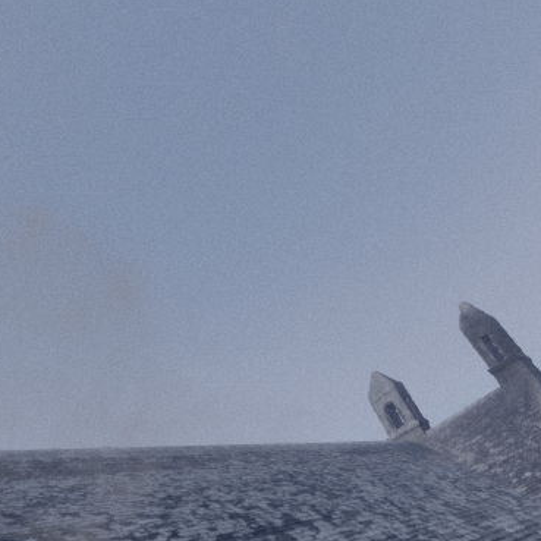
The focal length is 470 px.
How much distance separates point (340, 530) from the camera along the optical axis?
9.14 m

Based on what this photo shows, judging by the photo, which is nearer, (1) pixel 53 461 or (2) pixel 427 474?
(1) pixel 53 461

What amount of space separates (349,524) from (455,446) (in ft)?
42.0

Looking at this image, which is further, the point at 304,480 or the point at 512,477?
the point at 512,477

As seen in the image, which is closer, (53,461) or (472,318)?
(53,461)

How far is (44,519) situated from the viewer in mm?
7230

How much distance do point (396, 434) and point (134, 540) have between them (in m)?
19.0

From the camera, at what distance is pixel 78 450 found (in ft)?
35.8

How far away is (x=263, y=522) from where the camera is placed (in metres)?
8.82

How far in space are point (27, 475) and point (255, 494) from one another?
5100 mm

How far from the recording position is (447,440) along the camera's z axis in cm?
2128

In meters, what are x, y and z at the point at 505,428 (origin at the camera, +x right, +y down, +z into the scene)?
(9.15, 6.41, 19.12)

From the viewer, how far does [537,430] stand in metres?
17.8

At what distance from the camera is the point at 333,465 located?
15.0 meters

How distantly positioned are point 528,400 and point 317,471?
10.4 meters

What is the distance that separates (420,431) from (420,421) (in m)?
0.54

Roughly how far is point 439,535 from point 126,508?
6.62 m

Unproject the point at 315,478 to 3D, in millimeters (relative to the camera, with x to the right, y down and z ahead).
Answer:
(1224, 5934, 12931)

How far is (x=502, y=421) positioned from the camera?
771 inches

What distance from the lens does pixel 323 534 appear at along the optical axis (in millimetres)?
8729

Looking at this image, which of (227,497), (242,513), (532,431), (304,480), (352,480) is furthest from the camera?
(532,431)

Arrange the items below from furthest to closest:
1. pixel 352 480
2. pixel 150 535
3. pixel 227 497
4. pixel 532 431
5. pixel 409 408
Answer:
pixel 409 408 > pixel 532 431 > pixel 352 480 > pixel 227 497 > pixel 150 535

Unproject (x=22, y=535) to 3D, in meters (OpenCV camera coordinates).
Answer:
(-3.82, 4.10, 6.53)
